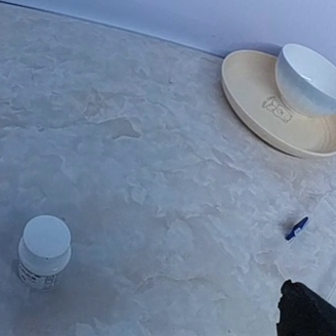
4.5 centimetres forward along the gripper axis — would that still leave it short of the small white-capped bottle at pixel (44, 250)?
yes
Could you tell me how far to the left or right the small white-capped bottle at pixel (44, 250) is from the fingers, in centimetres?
4.5 centimetres left
